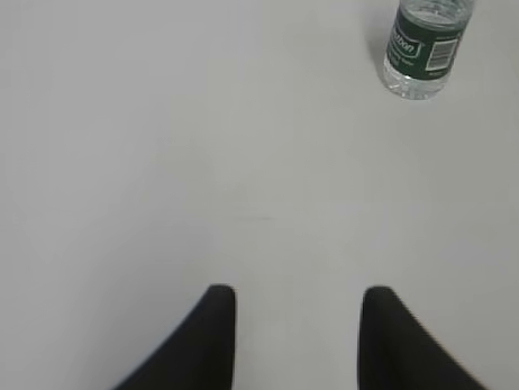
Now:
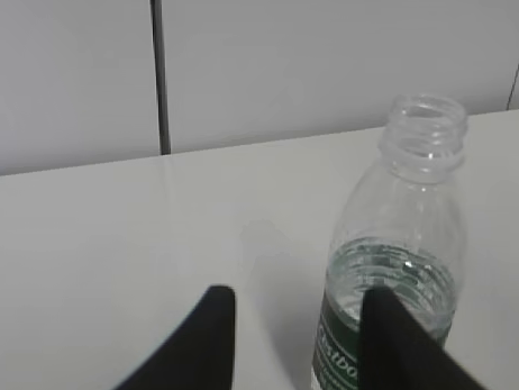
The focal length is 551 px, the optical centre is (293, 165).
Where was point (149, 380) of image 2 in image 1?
on the gripper
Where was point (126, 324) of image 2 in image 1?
[284, 22]
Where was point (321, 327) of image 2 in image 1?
[394, 28]
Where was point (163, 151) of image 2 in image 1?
out of view
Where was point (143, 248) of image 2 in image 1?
out of view
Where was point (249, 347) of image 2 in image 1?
[353, 45]
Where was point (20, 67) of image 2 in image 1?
out of view
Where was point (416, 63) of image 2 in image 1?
out of view
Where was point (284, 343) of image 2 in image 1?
[374, 46]
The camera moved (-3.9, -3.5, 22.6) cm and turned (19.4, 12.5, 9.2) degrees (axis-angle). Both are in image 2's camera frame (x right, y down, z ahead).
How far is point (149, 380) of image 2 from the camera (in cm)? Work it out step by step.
Same point in image 1: it moves with the camera, so can't triangulate
Estimated depth ≈ 8.0 cm
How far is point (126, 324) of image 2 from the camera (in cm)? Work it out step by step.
Same point in image 1: (284, 22)
Lens distortion: small
Without the rotation = (284, 22) rotated by (-19.4, -12.5, -9.2) degrees = (155, 223)
Disparity in y = 223 − 324 = -101 px
Pixels from centre = 223 − 165 = 58 px
Depth = (focal length × move down − pixels from centre × move ahead) ÷ disparity = (551 × (-3.5) − 58 × 22.6) ÷ (-101) = (-1928.5 − 1310.8) ÷ (-101) = -3239.3 ÷ (-101) = 32.1 cm
